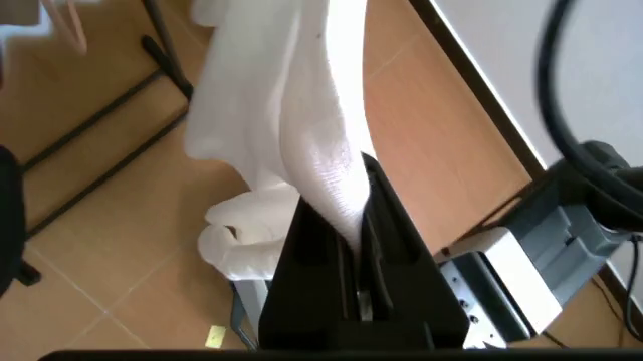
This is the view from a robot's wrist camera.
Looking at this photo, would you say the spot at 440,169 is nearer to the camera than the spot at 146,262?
no
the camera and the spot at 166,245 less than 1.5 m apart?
yes
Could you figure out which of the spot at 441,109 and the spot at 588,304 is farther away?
The spot at 588,304 is deeper.
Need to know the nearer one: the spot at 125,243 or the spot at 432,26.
The spot at 125,243 is in front.
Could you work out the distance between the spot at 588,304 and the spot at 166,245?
2.09 m
